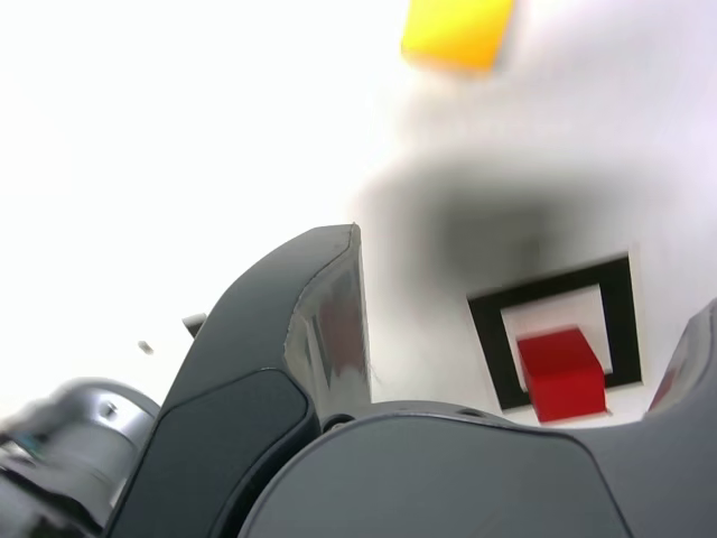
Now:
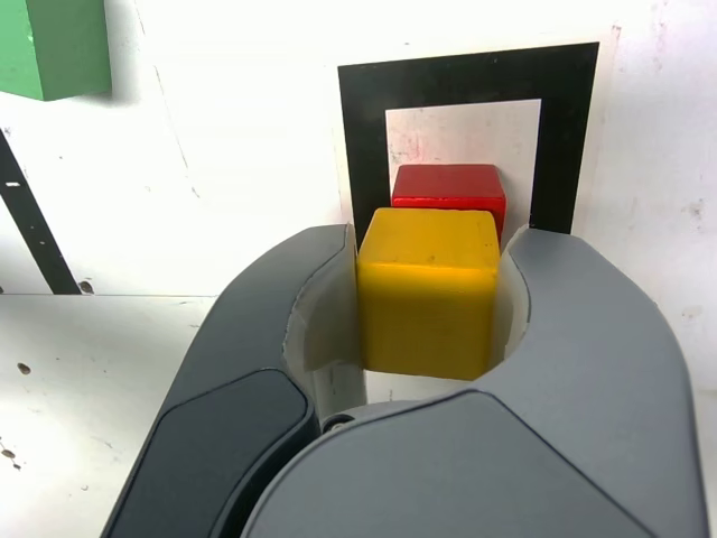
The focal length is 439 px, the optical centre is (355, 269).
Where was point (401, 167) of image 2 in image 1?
[517, 339]
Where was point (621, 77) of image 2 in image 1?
[647, 265]
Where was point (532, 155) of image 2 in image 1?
[601, 313]
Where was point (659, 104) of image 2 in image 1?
[675, 272]
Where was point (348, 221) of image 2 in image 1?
[485, 372]
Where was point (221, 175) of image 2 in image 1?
[395, 365]
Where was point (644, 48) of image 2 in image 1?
[656, 249]
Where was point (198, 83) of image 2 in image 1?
[376, 320]
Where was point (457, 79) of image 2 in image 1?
[543, 286]
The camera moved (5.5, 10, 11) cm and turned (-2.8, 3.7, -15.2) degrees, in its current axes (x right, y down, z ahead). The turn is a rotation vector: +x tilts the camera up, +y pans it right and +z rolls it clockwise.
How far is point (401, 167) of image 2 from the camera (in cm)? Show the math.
Match in image 1: (517, 339)
Lens distortion: small
Corrected for the turn = (517, 339) rotated by (2.8, -3.7, 15.2) degrees = (464, 351)
Shift in y = 351 - 167 = 184 px
Pixels from centre = 351 - 269 = 82 px
Depth = (focal length * move down - pixels from centre * move ahead) / shift = (439 * 10 - 82 * 11) / 184 = (4390 - 902) / 184 = 3488 / 184 = 19.0 cm
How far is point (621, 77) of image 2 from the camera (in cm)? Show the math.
Match in image 1: (647, 265)
Lens distortion: small
Corrected for the turn = (647, 265) rotated by (2.8, -3.7, 15.2) degrees = (601, 314)
Shift in y = 314 - 77 = 237 px
Pixels from centre = 314 - 269 = 45 px
Depth = (focal length * move down - pixels from centre * move ahead) / shift = (439 * 10 - 45 * 11) / 237 = (4390 - 495) / 237 = 3895 / 237 = 16.4 cm
